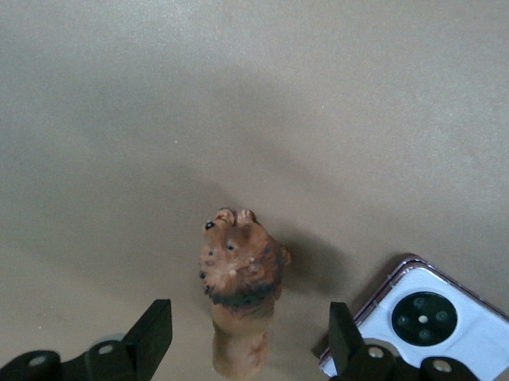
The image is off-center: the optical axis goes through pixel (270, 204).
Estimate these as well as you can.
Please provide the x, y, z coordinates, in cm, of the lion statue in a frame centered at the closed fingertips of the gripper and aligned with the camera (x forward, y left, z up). (-5.1, 0.0, 3.4)
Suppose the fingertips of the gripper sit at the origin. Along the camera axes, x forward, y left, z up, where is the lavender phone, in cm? (-0.1, -9.4, -0.2)
